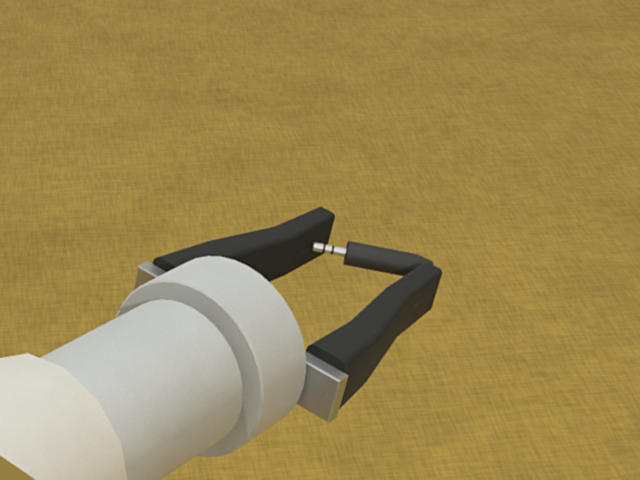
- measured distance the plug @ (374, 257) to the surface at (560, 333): 16 inches
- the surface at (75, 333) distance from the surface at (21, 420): 21 inches
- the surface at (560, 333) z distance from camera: 40 inches
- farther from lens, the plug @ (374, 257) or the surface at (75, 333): the surface at (75, 333)
